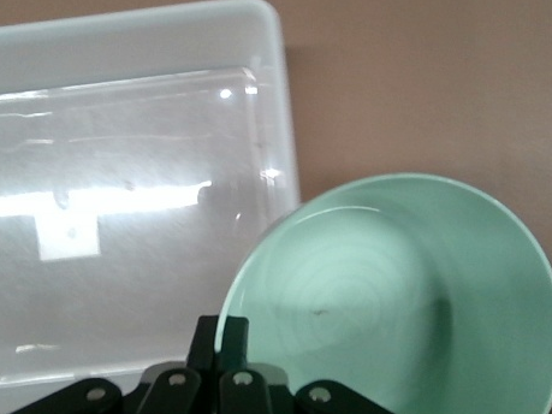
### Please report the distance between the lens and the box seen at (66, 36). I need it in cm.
25.5 centimetres

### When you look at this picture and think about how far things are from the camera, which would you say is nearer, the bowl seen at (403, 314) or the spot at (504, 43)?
the bowl seen at (403, 314)

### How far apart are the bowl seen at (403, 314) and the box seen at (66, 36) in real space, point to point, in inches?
9.1 inches

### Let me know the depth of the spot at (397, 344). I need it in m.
0.207 metres

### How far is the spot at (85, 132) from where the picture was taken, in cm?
34.0 centimetres

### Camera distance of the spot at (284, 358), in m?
0.198 metres

